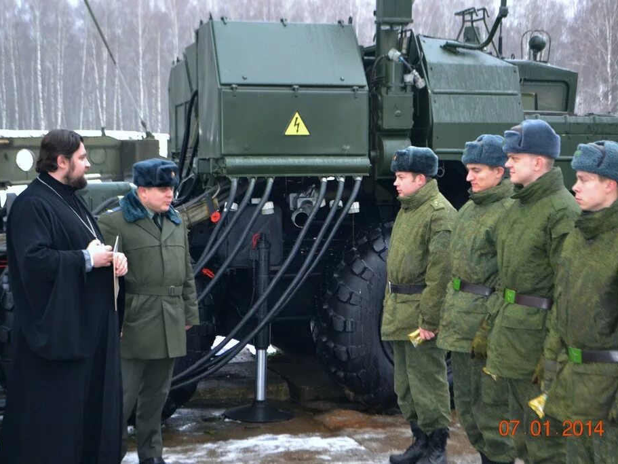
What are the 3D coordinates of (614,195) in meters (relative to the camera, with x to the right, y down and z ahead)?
(1.06, -0.12, 3.37)

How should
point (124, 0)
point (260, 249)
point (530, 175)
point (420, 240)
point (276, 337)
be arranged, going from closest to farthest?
1. point (530, 175)
2. point (420, 240)
3. point (260, 249)
4. point (276, 337)
5. point (124, 0)

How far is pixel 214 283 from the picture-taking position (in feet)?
18.3

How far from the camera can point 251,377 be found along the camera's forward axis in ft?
23.4

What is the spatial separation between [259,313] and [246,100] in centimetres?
130

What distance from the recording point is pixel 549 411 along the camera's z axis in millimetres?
3480

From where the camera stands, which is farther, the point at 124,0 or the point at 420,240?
the point at 124,0

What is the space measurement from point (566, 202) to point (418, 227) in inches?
43.8

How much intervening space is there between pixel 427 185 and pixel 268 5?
60.4 ft

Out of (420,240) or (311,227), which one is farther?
(311,227)

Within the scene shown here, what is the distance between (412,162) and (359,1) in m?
22.8

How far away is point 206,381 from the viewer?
693cm

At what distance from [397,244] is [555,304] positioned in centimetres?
162

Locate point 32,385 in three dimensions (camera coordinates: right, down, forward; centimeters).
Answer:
(-111, 61, 394)

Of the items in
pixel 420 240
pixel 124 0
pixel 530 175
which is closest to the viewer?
pixel 530 175

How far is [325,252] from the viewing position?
5991 millimetres

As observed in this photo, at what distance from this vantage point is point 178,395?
581 centimetres

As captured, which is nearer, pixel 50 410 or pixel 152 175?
pixel 50 410

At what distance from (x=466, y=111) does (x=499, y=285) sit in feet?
6.76

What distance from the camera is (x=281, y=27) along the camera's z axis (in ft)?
19.6

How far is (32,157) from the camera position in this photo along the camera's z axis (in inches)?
345

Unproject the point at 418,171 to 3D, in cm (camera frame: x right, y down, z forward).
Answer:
(57, -32, 511)

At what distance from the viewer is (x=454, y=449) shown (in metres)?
5.43
